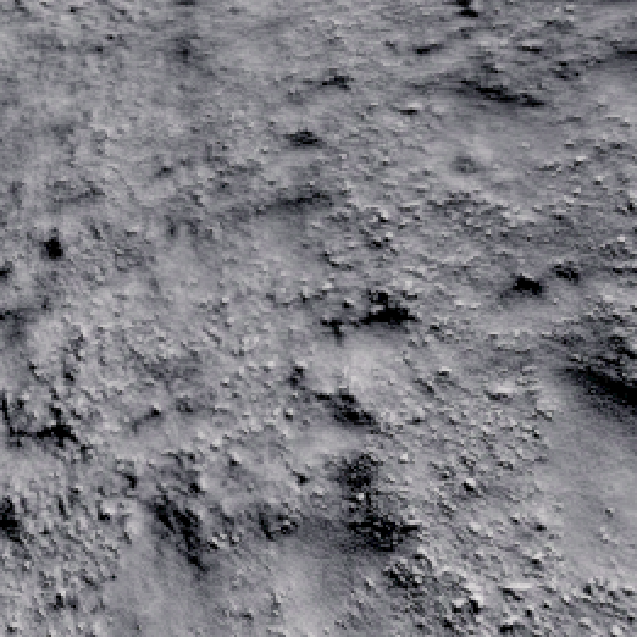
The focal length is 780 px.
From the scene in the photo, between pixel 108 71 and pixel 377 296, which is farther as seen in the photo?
pixel 108 71

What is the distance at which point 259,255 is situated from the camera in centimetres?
928

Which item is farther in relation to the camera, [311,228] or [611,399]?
[311,228]

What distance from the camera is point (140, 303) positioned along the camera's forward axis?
31.9ft

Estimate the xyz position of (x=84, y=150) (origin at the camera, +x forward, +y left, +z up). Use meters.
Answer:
(12.38, 3.89, 2.82)

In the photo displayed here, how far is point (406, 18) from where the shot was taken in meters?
10.6

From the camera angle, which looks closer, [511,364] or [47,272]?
[511,364]

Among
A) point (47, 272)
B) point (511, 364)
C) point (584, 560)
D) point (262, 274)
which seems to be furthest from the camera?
point (47, 272)

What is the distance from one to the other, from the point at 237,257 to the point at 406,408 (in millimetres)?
3154

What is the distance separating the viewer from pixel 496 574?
6.23m

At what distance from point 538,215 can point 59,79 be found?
10113 mm

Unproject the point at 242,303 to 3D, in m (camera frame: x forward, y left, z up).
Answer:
(8.95, 0.89, 0.21)

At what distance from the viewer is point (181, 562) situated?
7.43 m

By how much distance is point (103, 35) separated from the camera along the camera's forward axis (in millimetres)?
14419

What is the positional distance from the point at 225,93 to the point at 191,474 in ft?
20.1

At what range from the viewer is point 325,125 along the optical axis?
10.1 m

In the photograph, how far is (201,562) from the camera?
7.34m

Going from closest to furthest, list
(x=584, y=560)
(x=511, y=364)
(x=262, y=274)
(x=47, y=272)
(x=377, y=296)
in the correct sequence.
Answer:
(x=584, y=560) < (x=511, y=364) < (x=377, y=296) < (x=262, y=274) < (x=47, y=272)

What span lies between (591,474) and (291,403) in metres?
2.83

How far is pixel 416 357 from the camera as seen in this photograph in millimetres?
7582

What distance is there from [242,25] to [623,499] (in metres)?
9.44

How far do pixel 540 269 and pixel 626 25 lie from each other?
130 inches

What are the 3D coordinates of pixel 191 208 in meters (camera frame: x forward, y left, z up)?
(10.37, 1.74, 1.53)
